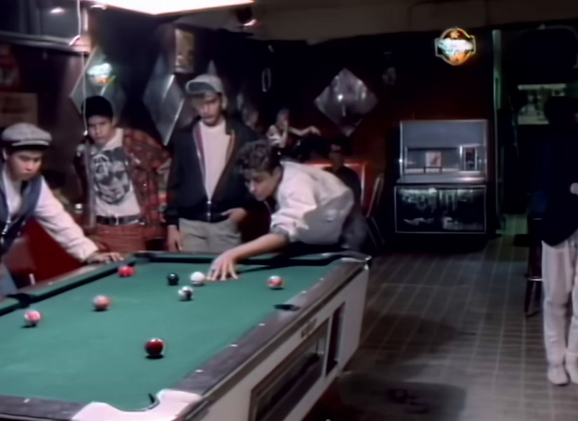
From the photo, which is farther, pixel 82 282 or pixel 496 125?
pixel 496 125

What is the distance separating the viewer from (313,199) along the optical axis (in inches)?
181

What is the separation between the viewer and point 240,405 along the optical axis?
2.15m

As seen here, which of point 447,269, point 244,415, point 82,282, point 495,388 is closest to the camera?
point 244,415

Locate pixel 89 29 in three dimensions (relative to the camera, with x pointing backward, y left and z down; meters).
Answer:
(-4.33, 1.11, -1.01)

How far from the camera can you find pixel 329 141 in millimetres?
8803

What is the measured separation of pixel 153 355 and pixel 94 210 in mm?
2233

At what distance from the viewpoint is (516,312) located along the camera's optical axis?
5.85 m

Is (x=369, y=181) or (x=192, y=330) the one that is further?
(x=369, y=181)

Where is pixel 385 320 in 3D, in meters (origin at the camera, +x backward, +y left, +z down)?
(-5.72, -0.70, 0.81)

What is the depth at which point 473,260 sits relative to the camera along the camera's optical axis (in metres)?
8.05

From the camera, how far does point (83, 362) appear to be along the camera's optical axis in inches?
88.2

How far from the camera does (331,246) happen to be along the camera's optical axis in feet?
14.8

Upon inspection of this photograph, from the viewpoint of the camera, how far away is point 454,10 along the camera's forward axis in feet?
26.2

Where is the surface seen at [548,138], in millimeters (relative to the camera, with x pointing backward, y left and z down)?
(-4275, -1414, -393)

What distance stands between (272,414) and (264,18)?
642cm

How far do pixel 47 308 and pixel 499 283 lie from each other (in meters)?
4.83

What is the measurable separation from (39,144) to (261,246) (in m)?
1.18

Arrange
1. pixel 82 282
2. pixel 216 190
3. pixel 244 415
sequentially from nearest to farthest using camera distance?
pixel 244 415 → pixel 82 282 → pixel 216 190

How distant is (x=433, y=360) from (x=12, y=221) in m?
2.55

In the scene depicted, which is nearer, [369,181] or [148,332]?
[148,332]

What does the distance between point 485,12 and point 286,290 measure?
557cm

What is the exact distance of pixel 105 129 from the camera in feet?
14.8
